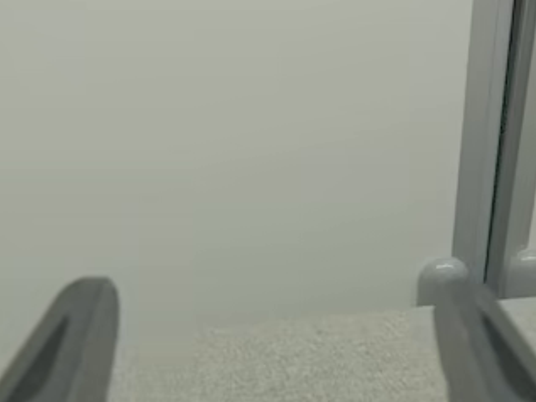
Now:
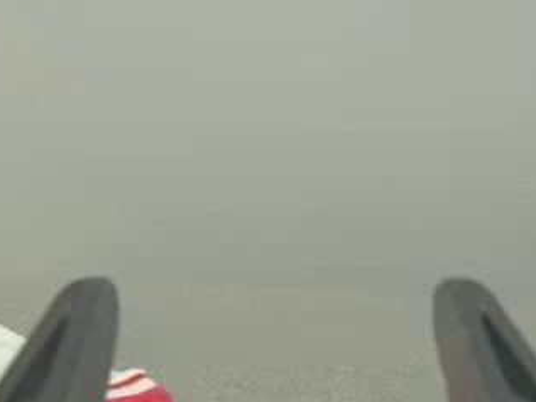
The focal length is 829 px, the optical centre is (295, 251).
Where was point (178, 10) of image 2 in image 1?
out of view
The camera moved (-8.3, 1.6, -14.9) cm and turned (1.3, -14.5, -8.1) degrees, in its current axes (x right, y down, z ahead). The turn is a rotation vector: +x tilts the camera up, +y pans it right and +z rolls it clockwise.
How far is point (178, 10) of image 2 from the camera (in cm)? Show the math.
Same point in image 1: out of view, so can't triangulate
Depth by eye ≈ 69.5 cm
